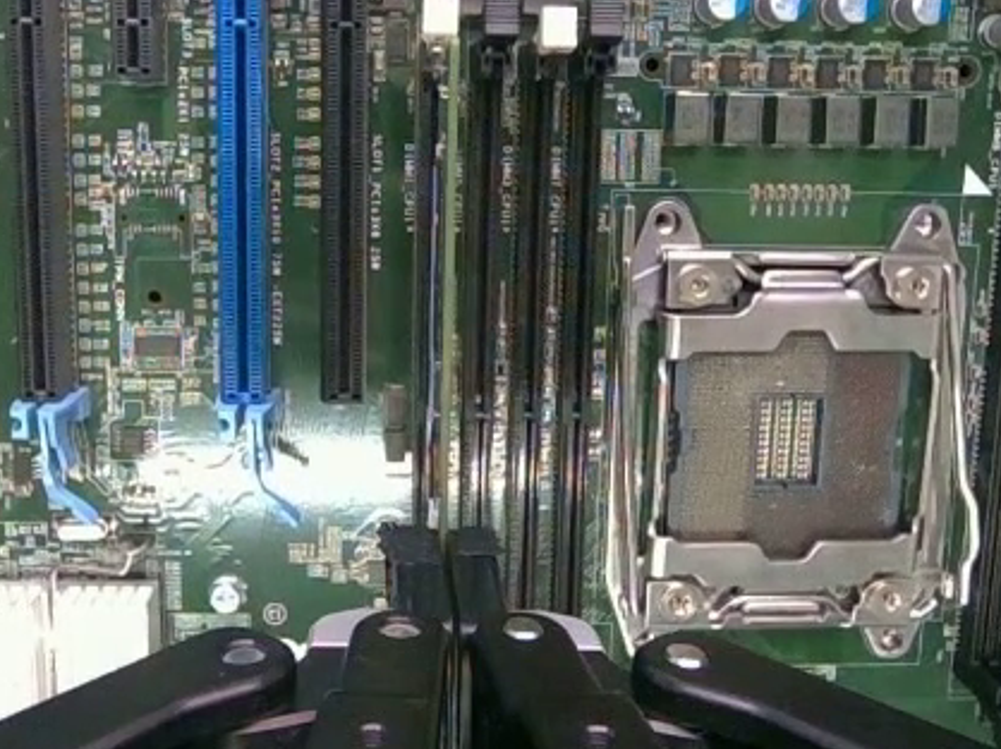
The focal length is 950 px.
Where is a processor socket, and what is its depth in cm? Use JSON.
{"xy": [784, 429], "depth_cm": 20.3}
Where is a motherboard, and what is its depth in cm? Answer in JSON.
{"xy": [231, 156], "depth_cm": 18.8}
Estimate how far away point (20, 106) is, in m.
0.187
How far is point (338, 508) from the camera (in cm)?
20.6
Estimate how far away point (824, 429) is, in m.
0.203
